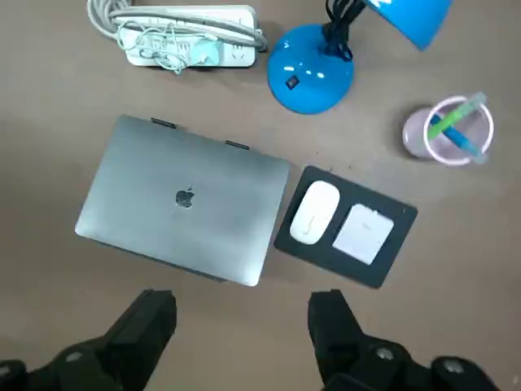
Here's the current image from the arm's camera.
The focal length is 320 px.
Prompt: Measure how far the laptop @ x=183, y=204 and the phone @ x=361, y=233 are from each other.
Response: 0.302 m.

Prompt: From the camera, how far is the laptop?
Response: 0.511 m.

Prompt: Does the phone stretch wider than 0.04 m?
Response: Yes.

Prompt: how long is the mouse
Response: 0.114 m.

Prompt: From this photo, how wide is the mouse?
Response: 0.058 m.

